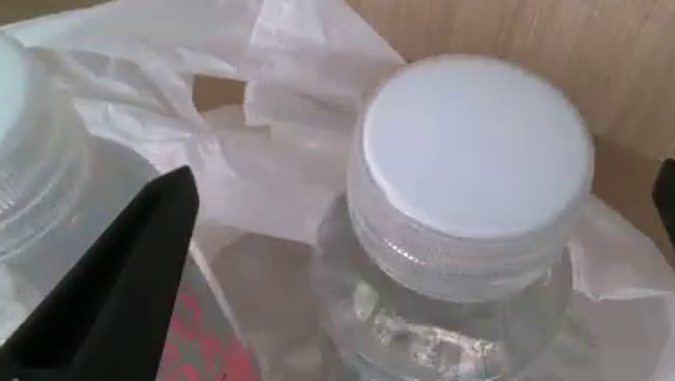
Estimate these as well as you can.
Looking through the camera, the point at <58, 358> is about 8 centimeters away.
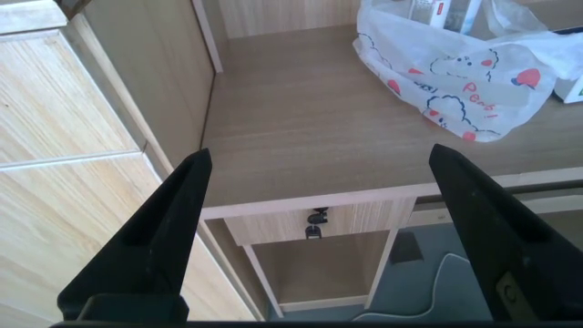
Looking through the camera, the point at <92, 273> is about 7 centimeters away.
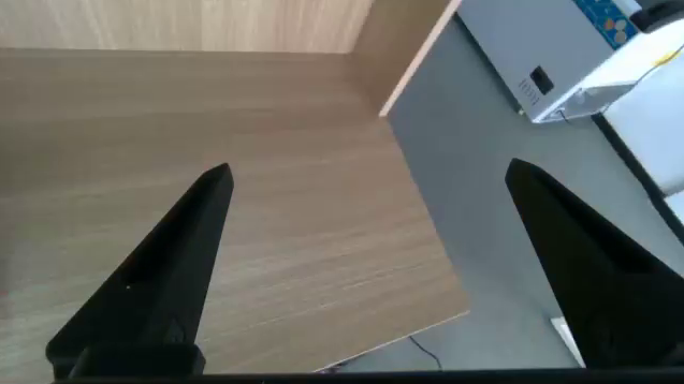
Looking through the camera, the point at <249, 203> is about 46 centimeters away.
